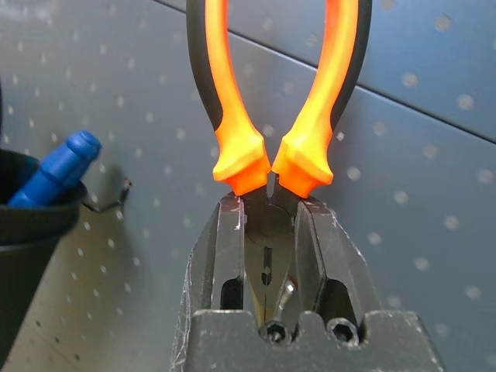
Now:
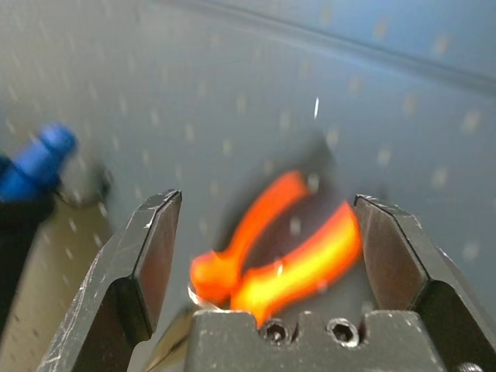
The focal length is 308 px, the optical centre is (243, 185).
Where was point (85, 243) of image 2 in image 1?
[98, 244]
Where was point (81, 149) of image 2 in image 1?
[102, 151]
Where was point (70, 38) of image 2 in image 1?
[99, 43]
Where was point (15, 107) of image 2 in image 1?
[37, 105]
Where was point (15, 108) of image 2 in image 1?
[37, 107]
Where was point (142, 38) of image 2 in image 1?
[171, 49]
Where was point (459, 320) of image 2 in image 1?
on the gripper
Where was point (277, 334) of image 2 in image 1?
on the gripper
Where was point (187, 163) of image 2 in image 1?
[207, 174]
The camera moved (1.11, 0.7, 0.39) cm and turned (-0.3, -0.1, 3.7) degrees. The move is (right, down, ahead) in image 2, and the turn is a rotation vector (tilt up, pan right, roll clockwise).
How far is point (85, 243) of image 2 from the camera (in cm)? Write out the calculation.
In image 1: (98, 244)
Lens distortion: small
Corrected for the turn = (98, 244) rotated by (0.3, 0.1, -3.7) degrees = (103, 251)
Disparity in x = 103 − 85 = 18 px
Pixels from centre = 103 − 243 = -140 px
Depth = (focal length × move right − pixels from centre × move ahead) / disparity = (308 × 1.11 − (-140) × 0.39) / 18 = (341.88 − (-54.6)) / 18 = 396.48 / 18 = 22.0 cm
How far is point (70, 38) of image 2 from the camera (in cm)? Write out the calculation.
In image 1: (99, 43)
Lens distortion: small
Corrected for the turn = (99, 43) rotated by (0.3, 0.1, -3.7) degrees = (90, 51)
Disparity in x = 90 − 70 = 20 px
Pixels from centre = 90 − 243 = -153 px
Depth = (focal length × move right − pixels from centre × move ahead) / disparity = (308 × 1.11 − (-153) × 0.39) / 20 = (341.88 − (-59.67)) / 20 = 401.55 / 20 = 20.1 cm
